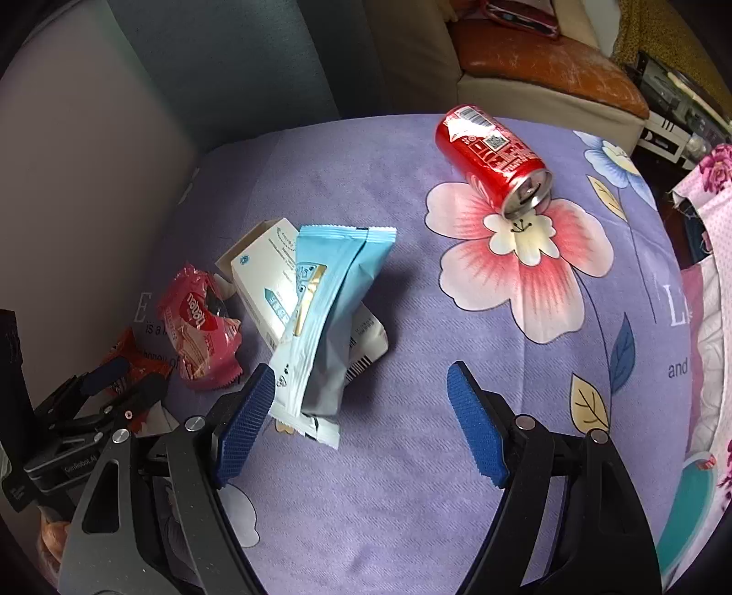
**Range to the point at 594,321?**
Roughly 15.2 centimetres.

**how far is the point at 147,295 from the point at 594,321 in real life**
~44.2 centimetres

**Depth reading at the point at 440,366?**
It's 17.2 centimetres away.

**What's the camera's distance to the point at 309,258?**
It's 16.9 centimetres away.

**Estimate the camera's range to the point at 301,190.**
It's about 25.8 centimetres away.

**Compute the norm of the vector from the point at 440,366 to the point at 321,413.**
It comes to 8.0 centimetres.

